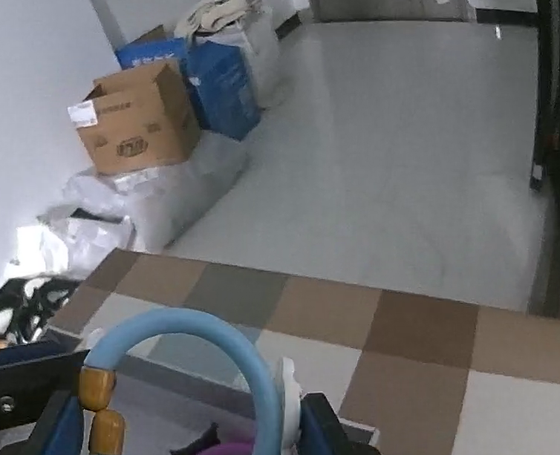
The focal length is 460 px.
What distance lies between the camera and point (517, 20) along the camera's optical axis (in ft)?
6.20

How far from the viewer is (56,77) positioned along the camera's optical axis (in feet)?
3.46

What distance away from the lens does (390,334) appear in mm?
254

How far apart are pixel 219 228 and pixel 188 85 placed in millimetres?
420

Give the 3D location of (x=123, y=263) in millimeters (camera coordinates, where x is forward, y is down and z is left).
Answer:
(351, 28, 124)

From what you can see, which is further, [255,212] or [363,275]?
[255,212]

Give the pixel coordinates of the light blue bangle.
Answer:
[191, 421]

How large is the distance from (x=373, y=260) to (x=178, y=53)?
2.429ft

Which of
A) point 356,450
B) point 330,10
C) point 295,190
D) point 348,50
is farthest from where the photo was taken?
point 330,10

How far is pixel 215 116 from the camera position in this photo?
127.5 cm

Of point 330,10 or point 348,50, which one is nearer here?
point 348,50

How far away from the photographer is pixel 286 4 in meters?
2.23

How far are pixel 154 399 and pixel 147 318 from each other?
0.412 ft

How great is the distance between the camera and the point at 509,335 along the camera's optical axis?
9.16 inches

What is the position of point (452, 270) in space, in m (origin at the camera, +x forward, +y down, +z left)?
(0.842, 0.074, -0.337)

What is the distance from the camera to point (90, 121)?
1040 mm

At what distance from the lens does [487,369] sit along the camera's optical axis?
0.723 feet

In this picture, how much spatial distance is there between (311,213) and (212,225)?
23.8 cm
